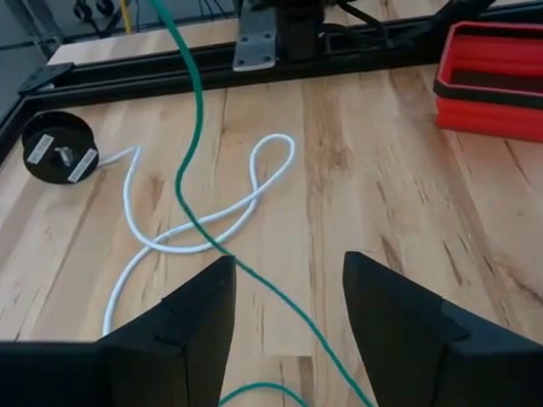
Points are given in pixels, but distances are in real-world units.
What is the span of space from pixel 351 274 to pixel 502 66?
37.8 cm

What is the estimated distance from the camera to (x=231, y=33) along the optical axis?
52.4 cm

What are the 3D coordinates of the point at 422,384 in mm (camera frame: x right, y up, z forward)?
(27, -33, 66)

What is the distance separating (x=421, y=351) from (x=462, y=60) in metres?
0.397

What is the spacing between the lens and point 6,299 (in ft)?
0.988

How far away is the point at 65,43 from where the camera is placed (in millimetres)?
2249

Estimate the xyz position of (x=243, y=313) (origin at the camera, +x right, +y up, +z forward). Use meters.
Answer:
(-0.020, -0.080, 0.265)

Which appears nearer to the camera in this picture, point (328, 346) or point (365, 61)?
point (328, 346)

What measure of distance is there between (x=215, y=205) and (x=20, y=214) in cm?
20.6

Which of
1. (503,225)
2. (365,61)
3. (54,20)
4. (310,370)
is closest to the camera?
(310,370)

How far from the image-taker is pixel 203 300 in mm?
73

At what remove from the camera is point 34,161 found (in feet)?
1.129

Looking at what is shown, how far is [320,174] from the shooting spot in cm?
34.0

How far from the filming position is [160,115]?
43.4cm

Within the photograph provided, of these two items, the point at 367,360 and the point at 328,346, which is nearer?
the point at 367,360

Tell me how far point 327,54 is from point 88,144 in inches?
11.08

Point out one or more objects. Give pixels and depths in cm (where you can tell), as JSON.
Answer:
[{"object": "black round disc", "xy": [58, 153], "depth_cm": 35.3}, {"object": "white cord", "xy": [255, 197]}, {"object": "teal-green cord", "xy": [198, 122]}]

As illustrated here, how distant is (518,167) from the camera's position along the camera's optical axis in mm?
314
